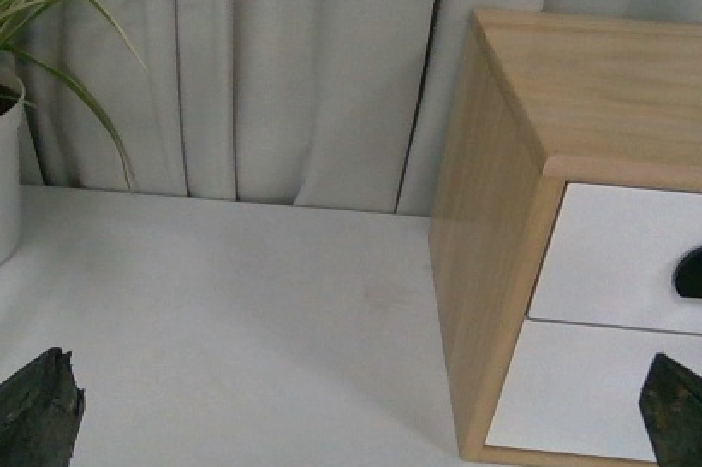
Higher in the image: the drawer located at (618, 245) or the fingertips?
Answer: the drawer located at (618, 245)
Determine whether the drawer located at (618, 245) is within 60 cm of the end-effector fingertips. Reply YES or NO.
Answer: YES
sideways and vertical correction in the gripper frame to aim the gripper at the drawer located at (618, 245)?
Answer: right 14.7 cm; down 9.0 cm
